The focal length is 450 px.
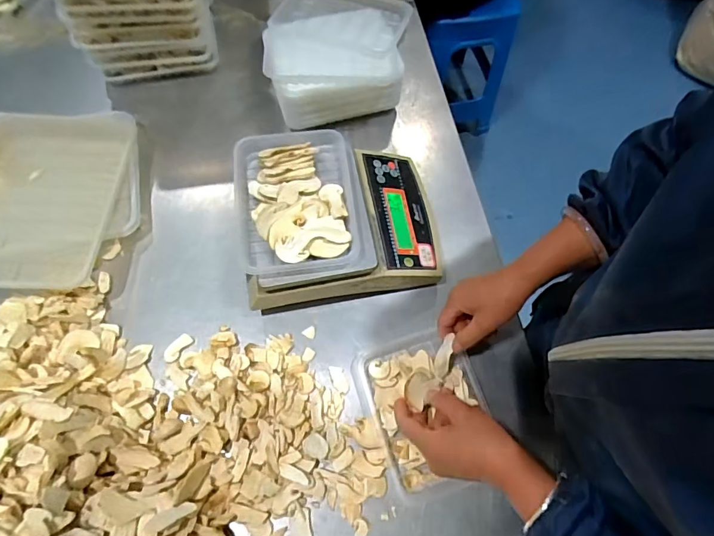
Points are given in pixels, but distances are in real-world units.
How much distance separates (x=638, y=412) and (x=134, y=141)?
67.4 centimetres

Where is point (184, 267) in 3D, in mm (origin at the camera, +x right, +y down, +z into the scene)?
(-231, -1, 622)

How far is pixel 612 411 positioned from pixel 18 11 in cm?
103.5

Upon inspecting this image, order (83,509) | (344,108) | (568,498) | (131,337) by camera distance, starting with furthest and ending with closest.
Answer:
(344,108) → (131,337) → (83,509) → (568,498)

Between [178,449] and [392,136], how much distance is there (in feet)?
1.707

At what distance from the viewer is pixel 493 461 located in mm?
410

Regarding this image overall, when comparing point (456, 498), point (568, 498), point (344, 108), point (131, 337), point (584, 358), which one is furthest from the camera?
point (344, 108)

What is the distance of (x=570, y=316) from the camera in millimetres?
320

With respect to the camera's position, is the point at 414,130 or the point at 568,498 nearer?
the point at 568,498

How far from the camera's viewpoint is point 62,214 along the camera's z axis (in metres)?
0.620

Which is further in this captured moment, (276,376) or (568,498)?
(276,376)

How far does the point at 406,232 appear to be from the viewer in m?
0.585

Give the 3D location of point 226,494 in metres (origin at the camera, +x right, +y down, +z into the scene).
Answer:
(-0.143, 0.251, 0.505)

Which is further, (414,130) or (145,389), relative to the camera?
(414,130)

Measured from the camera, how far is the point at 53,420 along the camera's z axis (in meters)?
0.472

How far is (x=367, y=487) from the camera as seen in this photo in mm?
513

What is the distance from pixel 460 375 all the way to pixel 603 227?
248mm

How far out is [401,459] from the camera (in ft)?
1.704

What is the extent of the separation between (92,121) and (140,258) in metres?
0.222

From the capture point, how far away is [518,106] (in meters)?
1.645

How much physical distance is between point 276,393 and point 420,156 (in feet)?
1.322

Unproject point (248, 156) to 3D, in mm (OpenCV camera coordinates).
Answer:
(-136, -141, 579)

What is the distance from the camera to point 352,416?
0.545 m
